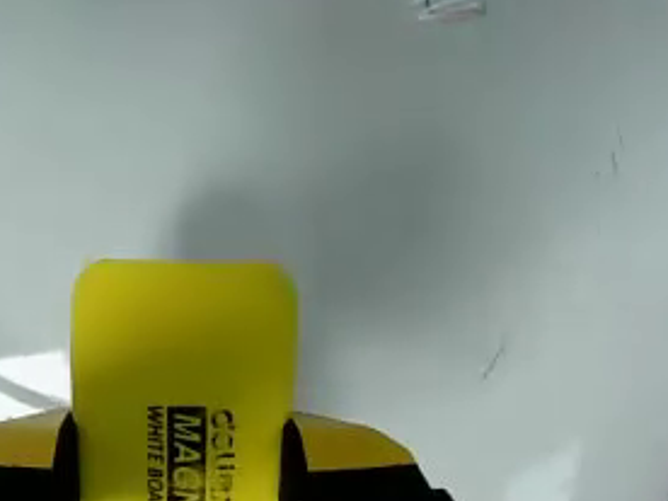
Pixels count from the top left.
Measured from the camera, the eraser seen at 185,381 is 94 mm away.
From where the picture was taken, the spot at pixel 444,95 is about 208 mm away.
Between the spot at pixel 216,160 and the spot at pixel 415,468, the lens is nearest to the spot at pixel 415,468.
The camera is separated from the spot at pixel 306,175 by 190 mm.
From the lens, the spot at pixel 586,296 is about 230 mm away.
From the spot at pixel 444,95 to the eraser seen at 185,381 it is 164 mm.
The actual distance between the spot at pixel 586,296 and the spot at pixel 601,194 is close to 49 mm.
